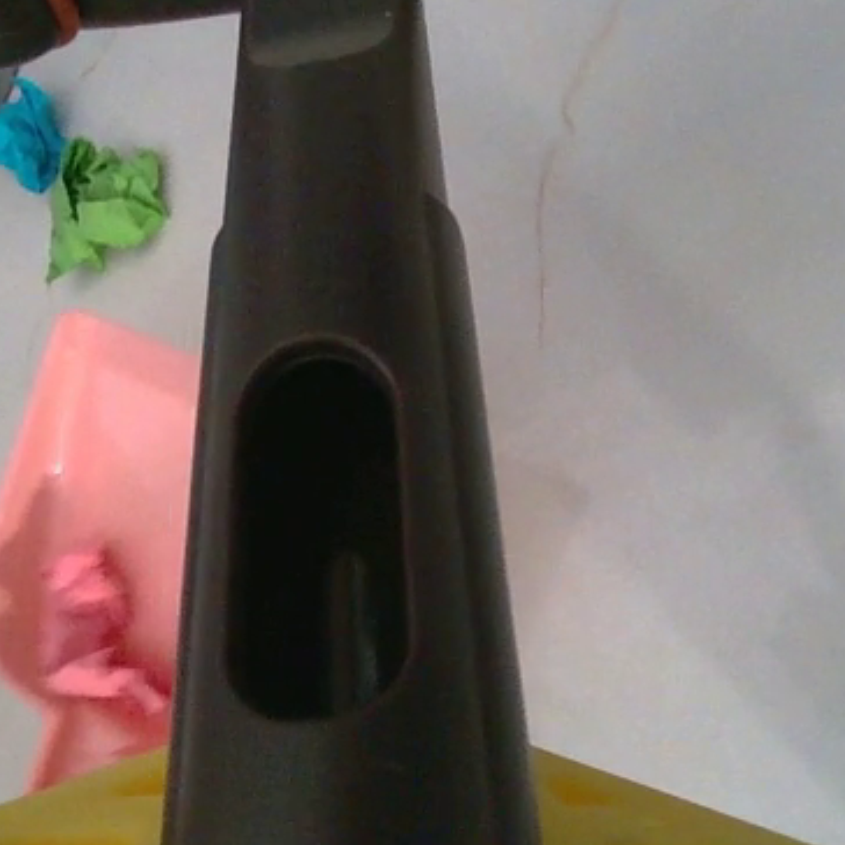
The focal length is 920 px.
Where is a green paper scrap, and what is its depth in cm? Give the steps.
Position in the image: (107, 205)
Opposite edges: (51, 209), (167, 213)
Span in the image = sqrt((167 - 51)**2 + (213 - 209)**2) = 116 px
Actual span ~ 5.3 cm
Depth = focal length * actual span / span in the image = 920 * 5.3 / 116 = 42.0 cm
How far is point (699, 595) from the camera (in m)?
0.28
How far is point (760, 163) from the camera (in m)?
0.28
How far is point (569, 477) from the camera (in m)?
0.30
